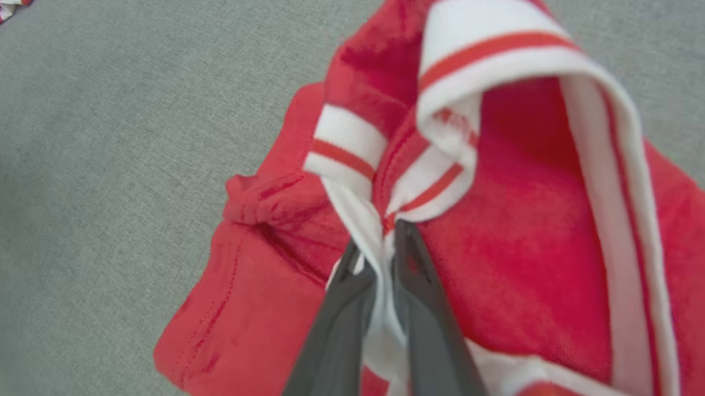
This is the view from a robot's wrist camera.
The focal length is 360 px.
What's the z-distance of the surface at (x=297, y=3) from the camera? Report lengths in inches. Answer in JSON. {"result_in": 8.8}
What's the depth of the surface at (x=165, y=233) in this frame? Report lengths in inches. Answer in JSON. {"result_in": 7.6}
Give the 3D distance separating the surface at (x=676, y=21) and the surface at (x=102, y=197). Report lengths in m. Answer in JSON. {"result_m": 0.323}
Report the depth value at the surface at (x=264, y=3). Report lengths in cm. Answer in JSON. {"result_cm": 23.1}
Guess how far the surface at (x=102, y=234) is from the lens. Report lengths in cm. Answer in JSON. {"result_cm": 20.6}
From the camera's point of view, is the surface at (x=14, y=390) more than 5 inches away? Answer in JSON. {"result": true}
